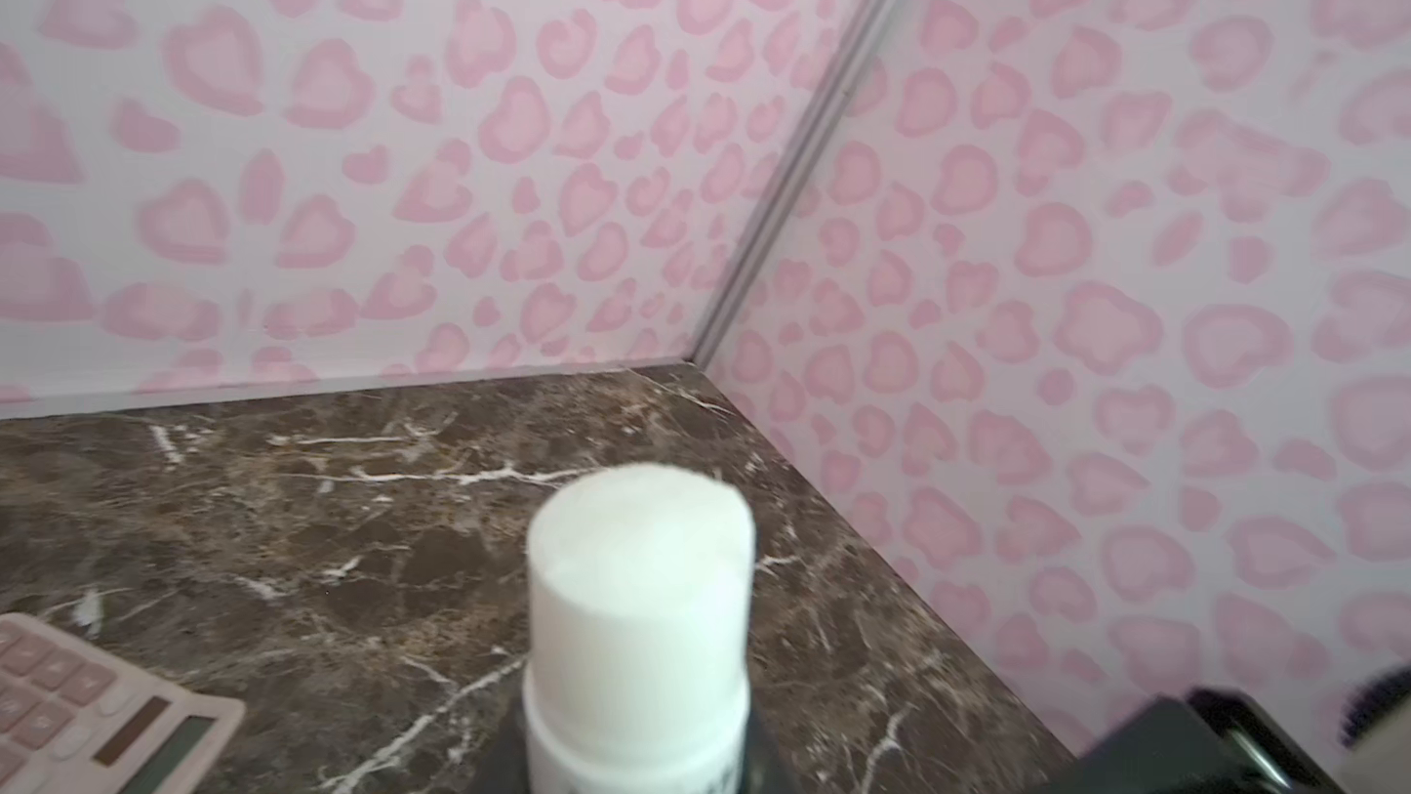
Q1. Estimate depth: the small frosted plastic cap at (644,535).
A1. about 0.067 metres

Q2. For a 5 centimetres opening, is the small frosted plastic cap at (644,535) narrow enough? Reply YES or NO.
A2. YES

